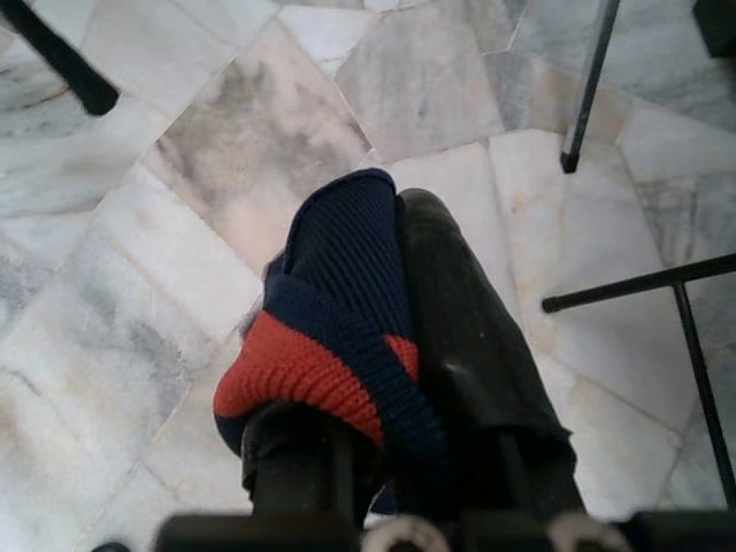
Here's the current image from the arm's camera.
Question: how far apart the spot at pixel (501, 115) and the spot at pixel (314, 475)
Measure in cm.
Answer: approx. 86.0cm

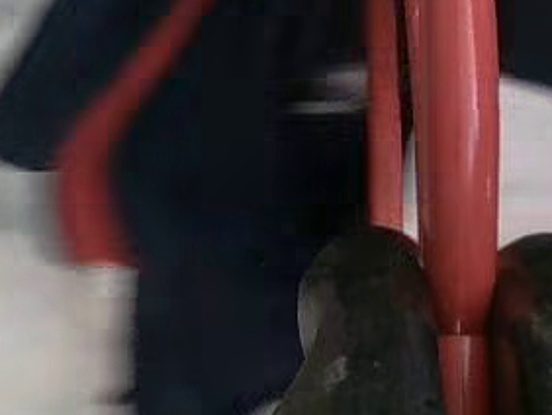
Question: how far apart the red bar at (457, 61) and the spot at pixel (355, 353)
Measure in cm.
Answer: approx. 3.3cm

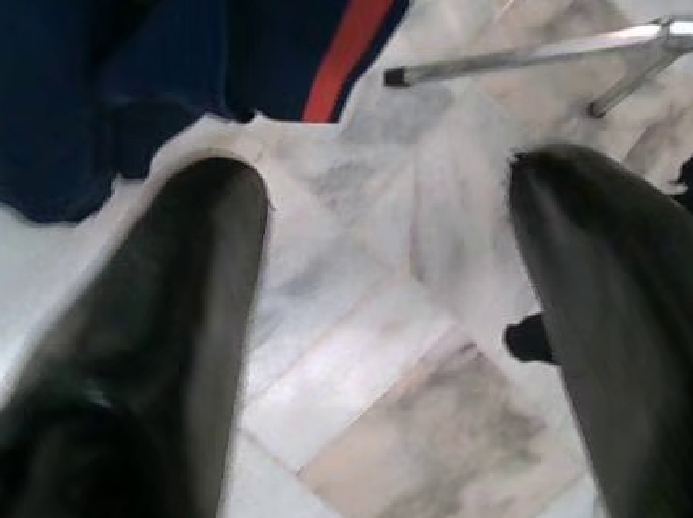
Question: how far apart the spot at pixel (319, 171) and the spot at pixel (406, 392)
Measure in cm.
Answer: approx. 33.4cm

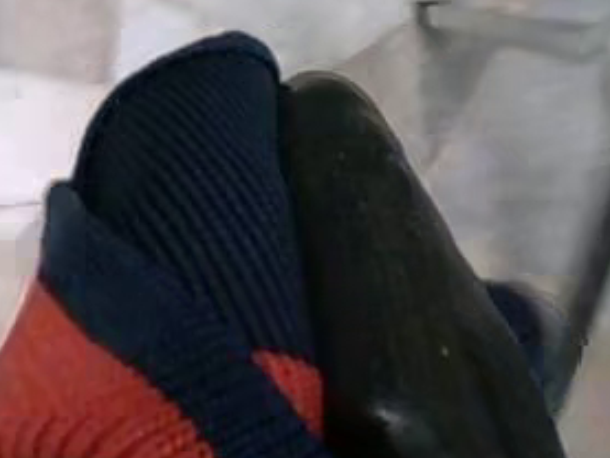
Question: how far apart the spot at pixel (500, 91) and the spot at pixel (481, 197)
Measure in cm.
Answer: approx. 10.4cm

